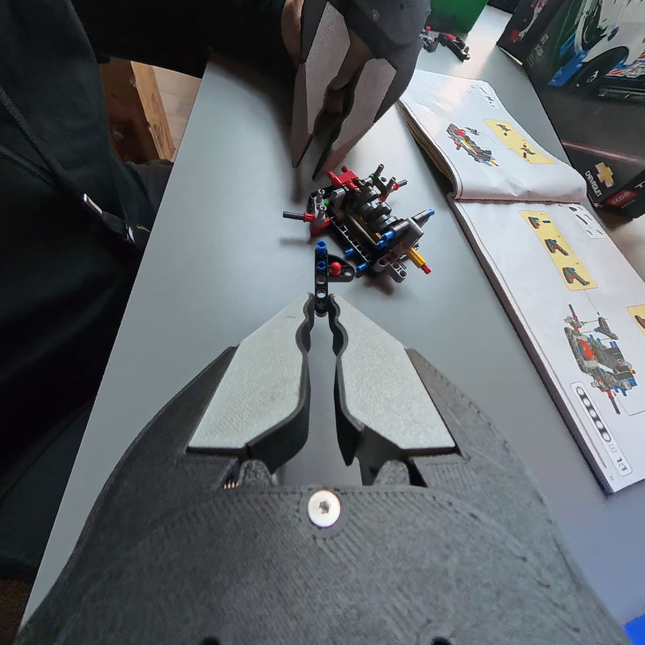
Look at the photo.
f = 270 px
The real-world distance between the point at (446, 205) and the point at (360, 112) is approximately 125 mm.
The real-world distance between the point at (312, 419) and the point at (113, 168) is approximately 247 mm.
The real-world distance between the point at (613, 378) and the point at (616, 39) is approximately 457 mm.
